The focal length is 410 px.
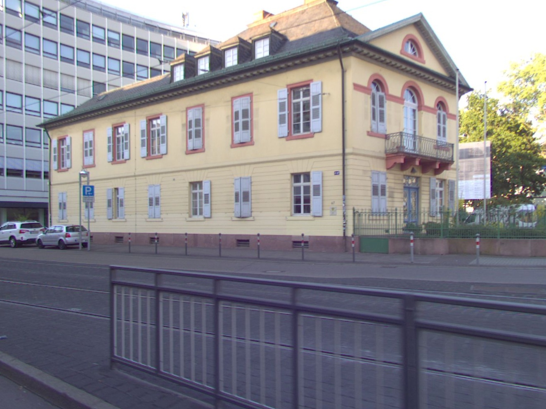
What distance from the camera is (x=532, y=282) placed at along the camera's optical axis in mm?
9346

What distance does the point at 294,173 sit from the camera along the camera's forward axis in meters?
19.8

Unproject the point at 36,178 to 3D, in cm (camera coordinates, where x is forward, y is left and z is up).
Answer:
(4463, 2542, 270)

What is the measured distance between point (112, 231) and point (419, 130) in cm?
2024

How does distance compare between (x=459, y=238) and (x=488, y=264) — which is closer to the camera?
(x=488, y=264)

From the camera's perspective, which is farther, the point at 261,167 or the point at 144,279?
the point at 261,167

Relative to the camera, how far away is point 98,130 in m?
29.0

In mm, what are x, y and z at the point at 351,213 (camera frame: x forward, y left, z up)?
(18041, -3473, -400)

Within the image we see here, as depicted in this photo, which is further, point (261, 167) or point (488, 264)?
point (261, 167)

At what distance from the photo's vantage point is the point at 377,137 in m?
19.2

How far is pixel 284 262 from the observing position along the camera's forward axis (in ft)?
51.0

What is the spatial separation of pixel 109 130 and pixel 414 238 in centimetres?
2133

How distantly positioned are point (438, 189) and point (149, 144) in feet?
57.3

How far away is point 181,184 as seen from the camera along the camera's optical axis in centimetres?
2409

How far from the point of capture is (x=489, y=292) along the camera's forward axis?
7570mm

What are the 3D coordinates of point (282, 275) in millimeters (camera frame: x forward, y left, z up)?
(10700, -244, -1812)

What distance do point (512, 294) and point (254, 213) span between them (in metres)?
14.8

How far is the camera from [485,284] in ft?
27.7

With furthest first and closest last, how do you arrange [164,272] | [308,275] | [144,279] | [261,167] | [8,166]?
[8,166], [261,167], [164,272], [308,275], [144,279]

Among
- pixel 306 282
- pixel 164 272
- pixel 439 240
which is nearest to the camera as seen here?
pixel 306 282

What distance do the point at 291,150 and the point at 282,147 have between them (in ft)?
1.90

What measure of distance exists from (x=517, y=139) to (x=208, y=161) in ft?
133

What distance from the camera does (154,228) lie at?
25.4 metres
